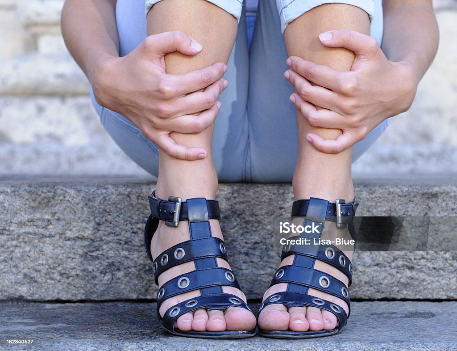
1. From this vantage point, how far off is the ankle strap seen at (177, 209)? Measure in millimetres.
758 mm
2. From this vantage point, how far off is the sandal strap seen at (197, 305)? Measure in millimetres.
717 mm
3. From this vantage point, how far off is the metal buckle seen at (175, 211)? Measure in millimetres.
759 mm
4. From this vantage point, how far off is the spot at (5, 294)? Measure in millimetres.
904 mm
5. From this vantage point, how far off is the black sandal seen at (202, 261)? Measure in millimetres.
743 mm
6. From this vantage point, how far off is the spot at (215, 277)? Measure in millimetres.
734 mm
